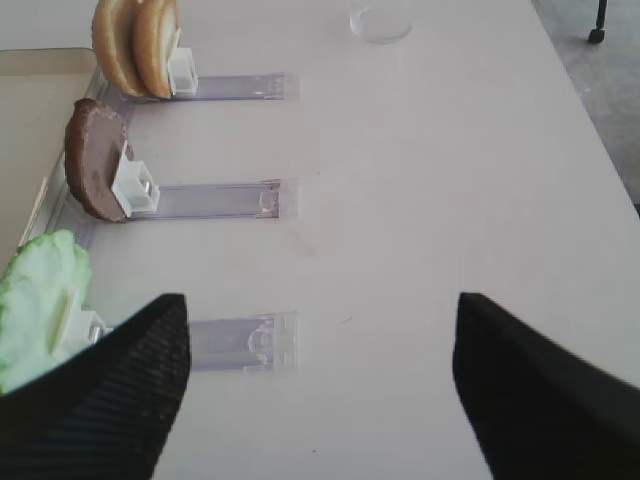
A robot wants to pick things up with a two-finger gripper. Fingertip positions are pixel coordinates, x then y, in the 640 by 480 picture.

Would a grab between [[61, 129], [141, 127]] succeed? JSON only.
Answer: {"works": true}

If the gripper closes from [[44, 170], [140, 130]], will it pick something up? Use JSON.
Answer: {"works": true}

